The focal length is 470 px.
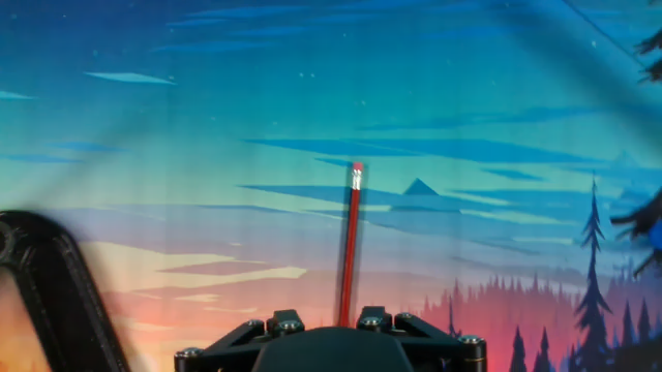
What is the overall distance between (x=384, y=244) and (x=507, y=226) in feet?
0.309

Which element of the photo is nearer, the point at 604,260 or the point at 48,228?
the point at 48,228

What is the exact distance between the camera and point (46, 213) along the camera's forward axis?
1.125ft

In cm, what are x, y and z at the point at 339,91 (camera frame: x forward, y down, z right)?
(35.0, -7.6, 0.4)

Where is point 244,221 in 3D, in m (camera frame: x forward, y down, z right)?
(0.348, 0.022, -0.067)

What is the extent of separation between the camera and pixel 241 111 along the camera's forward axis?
1.140 feet

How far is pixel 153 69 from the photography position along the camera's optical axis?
0.345 meters

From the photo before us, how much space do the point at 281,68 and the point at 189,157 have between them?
0.312 feet

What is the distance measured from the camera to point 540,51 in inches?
13.97

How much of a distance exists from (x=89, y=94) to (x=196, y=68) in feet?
0.262

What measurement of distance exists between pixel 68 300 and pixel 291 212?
0.169m

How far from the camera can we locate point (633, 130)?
0.357 metres

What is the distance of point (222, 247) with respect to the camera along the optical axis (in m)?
0.348

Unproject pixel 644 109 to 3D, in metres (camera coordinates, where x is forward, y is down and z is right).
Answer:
(0.357, -0.064, 0.237)

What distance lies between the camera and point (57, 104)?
34.3 centimetres

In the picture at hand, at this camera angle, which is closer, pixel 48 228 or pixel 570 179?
pixel 48 228

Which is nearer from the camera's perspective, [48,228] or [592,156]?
[48,228]

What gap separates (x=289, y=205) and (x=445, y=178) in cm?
11.9

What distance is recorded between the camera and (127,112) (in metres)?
0.345

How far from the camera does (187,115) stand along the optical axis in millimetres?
346

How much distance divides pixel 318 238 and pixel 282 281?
42 millimetres
